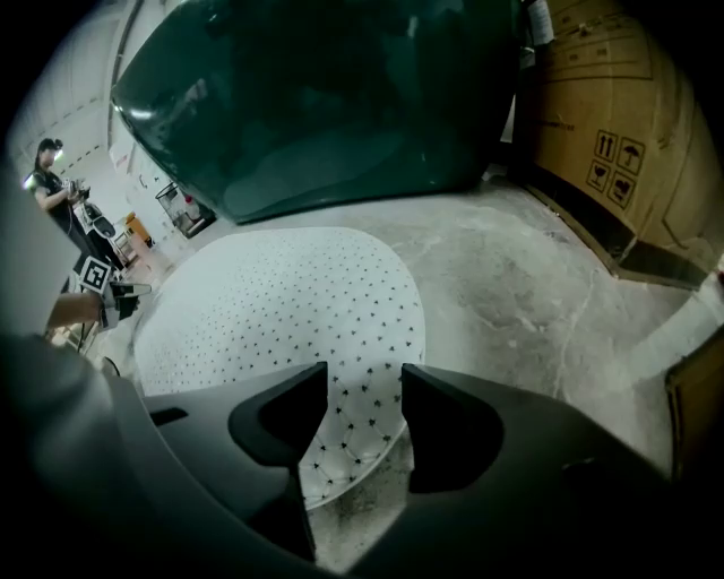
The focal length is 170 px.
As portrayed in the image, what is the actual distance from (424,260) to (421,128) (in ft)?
0.764

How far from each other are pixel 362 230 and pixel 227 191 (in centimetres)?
38.2

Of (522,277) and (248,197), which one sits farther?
(248,197)

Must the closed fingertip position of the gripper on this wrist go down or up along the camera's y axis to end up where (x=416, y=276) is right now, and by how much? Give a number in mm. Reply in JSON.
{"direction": "up", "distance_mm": 60}

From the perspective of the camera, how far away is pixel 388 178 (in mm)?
306

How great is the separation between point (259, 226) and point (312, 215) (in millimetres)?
162

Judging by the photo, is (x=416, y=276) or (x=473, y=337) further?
(x=416, y=276)

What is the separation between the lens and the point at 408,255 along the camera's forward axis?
211 mm

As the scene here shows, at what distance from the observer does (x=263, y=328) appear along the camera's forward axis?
6.58 inches

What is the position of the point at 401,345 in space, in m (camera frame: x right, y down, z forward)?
(0.030, 0.050, 0.129)

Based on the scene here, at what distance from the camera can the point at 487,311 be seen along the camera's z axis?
0.138 meters

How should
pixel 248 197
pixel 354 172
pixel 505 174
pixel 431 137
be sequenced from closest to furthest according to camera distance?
pixel 431 137
pixel 354 172
pixel 248 197
pixel 505 174

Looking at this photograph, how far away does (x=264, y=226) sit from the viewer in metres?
0.394

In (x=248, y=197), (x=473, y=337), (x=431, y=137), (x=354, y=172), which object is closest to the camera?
(x=473, y=337)

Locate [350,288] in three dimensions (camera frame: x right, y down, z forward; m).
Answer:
(-0.014, 0.007, 0.183)

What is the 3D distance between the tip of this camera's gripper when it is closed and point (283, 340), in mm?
85

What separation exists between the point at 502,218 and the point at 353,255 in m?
0.259

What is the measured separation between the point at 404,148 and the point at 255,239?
0.355 metres

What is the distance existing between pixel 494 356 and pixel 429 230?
0.622 ft

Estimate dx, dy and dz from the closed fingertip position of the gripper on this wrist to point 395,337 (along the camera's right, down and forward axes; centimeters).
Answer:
(3.3, -0.8, 2.9)

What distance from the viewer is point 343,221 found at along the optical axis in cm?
31.1

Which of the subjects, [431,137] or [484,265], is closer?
[484,265]

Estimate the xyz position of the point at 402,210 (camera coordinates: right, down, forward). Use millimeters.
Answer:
(71, -133, 299)

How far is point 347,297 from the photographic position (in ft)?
0.574

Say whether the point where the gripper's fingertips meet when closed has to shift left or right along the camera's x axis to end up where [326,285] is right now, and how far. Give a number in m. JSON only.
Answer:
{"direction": "left", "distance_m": 0.036}

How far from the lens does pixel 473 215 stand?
0.252 m

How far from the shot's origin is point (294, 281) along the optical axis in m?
0.211
